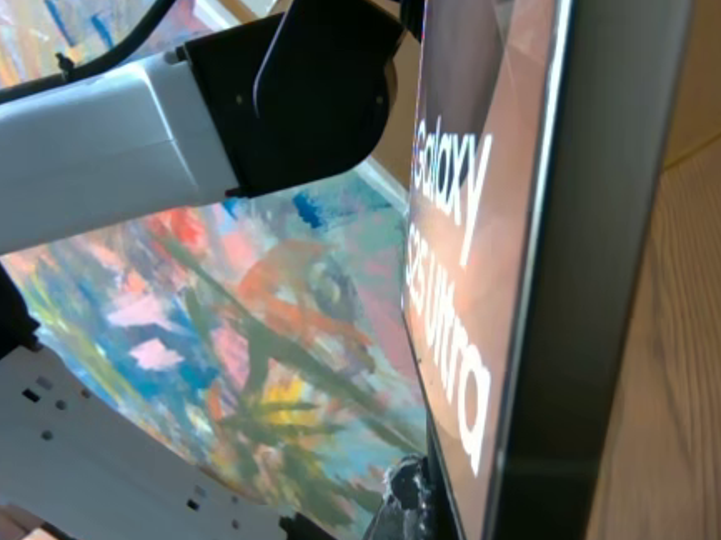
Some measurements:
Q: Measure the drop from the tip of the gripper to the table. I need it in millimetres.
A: 257 mm
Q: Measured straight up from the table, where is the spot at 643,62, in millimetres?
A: 297 mm
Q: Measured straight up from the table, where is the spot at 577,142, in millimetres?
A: 297 mm
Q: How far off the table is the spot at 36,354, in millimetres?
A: 348 mm
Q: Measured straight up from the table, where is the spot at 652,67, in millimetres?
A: 297 mm
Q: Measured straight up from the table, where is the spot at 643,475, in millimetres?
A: 0 mm
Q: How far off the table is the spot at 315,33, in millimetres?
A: 335 mm
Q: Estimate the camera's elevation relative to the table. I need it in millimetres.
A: 309 mm
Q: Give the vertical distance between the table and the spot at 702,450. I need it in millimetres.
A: 0 mm
